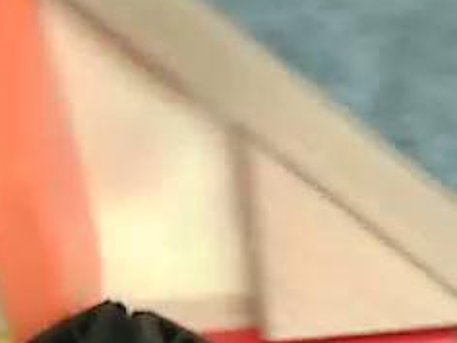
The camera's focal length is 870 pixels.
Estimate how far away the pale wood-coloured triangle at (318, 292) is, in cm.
14.2
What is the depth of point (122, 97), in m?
0.129
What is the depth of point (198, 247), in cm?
13.8
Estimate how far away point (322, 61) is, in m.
0.129
